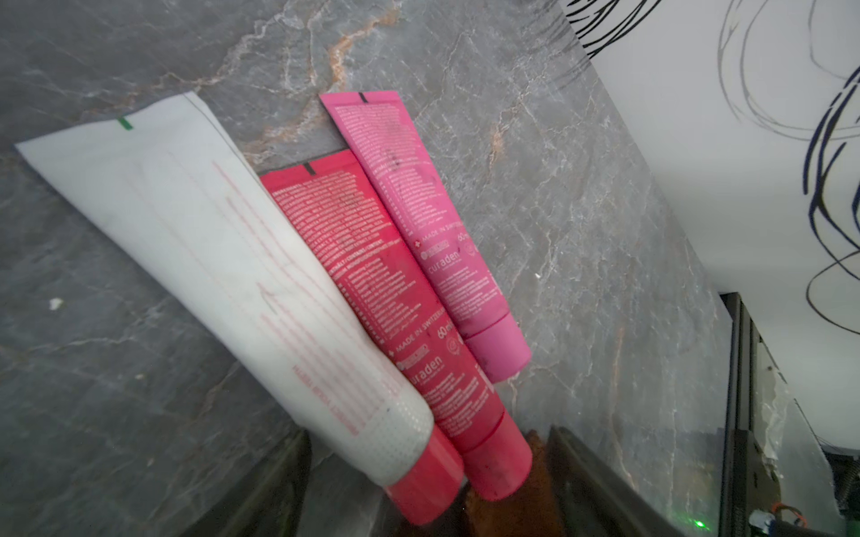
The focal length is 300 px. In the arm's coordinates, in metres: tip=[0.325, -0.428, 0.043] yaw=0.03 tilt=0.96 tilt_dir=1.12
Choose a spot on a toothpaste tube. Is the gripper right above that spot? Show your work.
Toothpaste tube: at (371, 116)
Where the gripper would land: (414, 437)
Gap right in the image ≈ -0.017 m
Gap up in the image ≈ 0.134 m
Image right, in the arm's axes = (cos(yaw), sin(yaw)) = (cos(0.03), sin(0.03)) = (1.000, 0.030)
Image up, in the arm's axes = (-sin(yaw), cos(yaw)) = (-0.030, 1.000)
Move = gap right × image right + gap up × image up = -0.017 × (1.000, 0.030) + 0.134 × (-0.030, 1.000) = (-0.021, 0.133) m
Target = tip + move = (0.325, -0.428) + (-0.021, 0.133) = (0.304, -0.295) m
Distance to move = √((-0.021)² + 0.133²) = 0.135 m
Lined up (within 0.02 m)? 0.135 ≥ 0.02, so no
